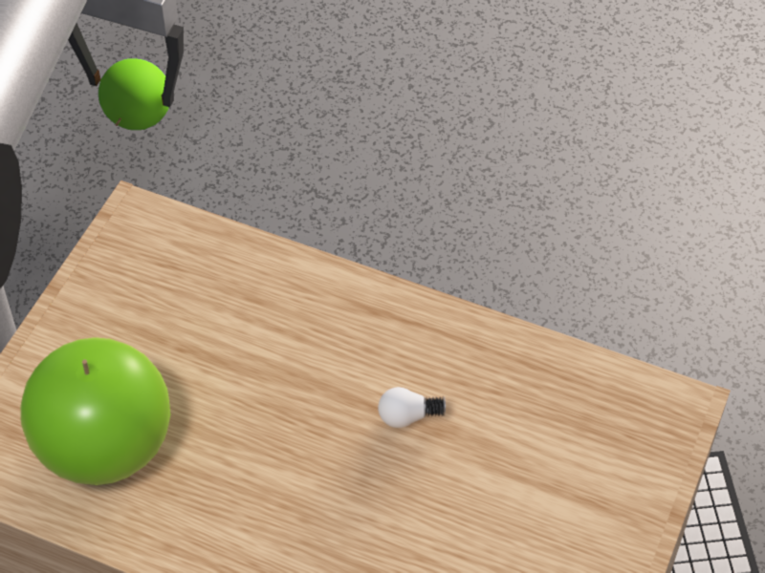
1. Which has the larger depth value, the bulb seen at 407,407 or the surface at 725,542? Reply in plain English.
The surface at 725,542.
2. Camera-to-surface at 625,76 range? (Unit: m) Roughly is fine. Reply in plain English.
2.0 m or so.
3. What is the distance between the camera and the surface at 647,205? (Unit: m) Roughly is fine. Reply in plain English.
Roughly 1.9 m.
